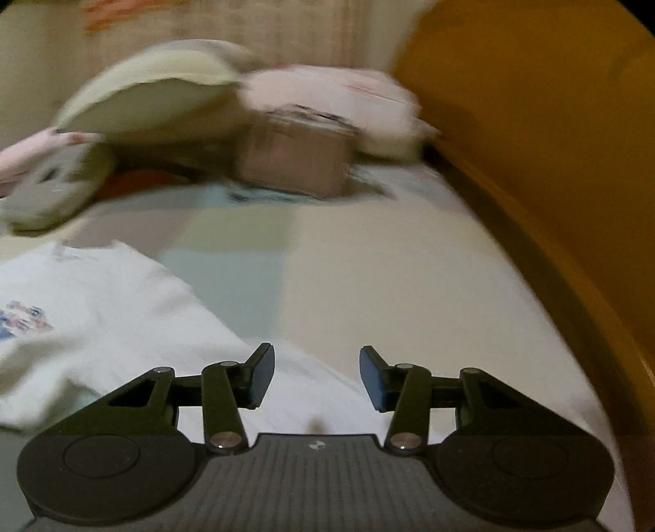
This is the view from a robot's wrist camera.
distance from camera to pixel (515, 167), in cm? 39.4 cm
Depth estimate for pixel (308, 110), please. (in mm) 472 mm
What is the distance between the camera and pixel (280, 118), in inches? 18.6 in
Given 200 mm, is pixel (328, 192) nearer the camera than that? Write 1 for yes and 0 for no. 0
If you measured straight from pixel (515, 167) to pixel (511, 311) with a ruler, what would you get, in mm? 263 mm
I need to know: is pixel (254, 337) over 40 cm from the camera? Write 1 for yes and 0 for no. 0
